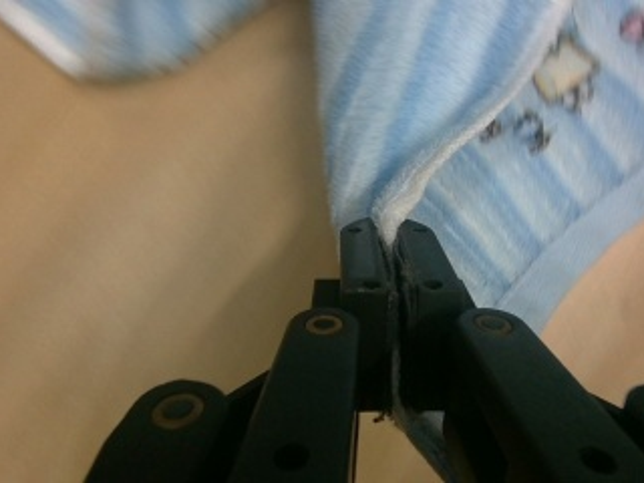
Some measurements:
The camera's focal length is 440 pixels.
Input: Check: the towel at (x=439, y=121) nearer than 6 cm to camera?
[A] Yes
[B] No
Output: B
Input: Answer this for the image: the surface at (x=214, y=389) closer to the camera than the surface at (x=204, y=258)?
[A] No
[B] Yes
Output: B
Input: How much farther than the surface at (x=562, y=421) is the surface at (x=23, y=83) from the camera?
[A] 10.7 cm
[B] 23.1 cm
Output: A
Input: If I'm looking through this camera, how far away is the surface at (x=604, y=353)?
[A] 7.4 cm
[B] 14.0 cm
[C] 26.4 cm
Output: B
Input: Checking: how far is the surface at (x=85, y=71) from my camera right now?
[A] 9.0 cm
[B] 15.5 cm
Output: B
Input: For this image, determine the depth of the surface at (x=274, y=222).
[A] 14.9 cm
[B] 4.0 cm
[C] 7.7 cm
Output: A
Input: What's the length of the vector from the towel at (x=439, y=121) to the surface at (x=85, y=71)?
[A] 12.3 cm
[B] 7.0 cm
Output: A
